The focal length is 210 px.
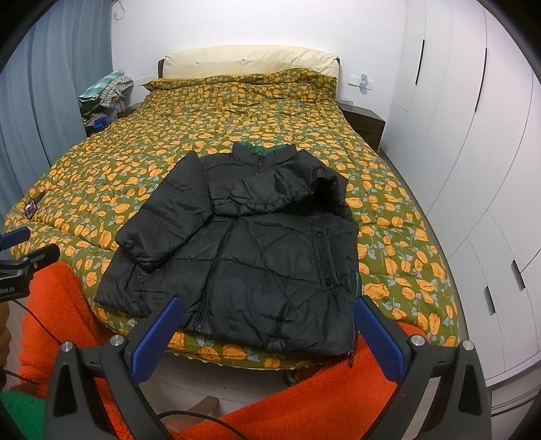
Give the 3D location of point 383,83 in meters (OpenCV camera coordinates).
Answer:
(1.226, -1.563, 1.487)

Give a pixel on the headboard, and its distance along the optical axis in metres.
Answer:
[250,58], 1.353 metres

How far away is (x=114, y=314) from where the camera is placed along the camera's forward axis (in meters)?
0.328

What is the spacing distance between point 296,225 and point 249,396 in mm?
673

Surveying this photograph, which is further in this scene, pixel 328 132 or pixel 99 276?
pixel 328 132

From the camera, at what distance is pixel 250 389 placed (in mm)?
641

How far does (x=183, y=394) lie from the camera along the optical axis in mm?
594

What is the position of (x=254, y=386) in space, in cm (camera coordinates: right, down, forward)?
(-4.3, 58.1, 65.1)

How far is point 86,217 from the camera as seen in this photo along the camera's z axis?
457 millimetres

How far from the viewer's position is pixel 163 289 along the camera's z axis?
33.0 centimetres

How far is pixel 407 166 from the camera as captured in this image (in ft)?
4.834

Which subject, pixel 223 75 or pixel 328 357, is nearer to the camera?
pixel 328 357

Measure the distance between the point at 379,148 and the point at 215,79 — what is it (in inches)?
73.26

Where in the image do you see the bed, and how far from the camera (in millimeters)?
[135,162], 676 millimeters

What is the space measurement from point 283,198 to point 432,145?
1469 mm

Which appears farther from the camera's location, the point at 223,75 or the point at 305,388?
the point at 223,75

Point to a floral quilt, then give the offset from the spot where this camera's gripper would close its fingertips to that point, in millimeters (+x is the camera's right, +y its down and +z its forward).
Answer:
(236, 111), offset (-184, -819, 1034)

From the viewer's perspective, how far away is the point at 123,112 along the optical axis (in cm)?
156.2

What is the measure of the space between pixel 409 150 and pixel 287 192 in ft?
5.424

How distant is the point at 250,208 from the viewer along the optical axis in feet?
1.486
